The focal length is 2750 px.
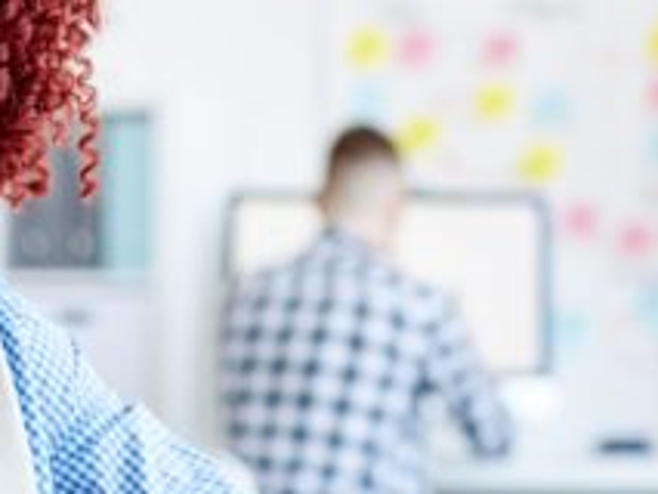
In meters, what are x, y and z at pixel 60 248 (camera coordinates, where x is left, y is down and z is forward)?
(0.52, 0.00, 5.33)

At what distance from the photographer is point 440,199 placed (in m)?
5.12

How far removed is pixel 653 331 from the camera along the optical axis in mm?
5151

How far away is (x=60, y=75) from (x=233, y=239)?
10.2 feet

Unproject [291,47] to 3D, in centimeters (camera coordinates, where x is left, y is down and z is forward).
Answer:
(7, -39, 534)

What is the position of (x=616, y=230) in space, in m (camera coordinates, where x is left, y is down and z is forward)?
(-0.54, -0.03, 5.16)

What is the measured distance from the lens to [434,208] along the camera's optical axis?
5125mm

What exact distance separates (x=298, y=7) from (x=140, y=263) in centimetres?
58

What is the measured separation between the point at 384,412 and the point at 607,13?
0.98 m

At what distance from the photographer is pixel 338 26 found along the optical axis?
5.31m

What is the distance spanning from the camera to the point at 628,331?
16.9 ft

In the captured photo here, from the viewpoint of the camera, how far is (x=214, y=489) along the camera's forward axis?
6.48 ft

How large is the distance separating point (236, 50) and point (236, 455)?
3.06ft

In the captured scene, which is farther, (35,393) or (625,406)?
(625,406)

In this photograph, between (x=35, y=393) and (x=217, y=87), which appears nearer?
(x=35, y=393)

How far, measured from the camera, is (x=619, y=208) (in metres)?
5.16

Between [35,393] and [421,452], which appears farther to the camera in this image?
[421,452]

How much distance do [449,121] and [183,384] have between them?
716 millimetres

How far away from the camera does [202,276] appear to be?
533 centimetres

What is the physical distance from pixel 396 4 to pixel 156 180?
22.6 inches

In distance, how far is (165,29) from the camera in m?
5.39
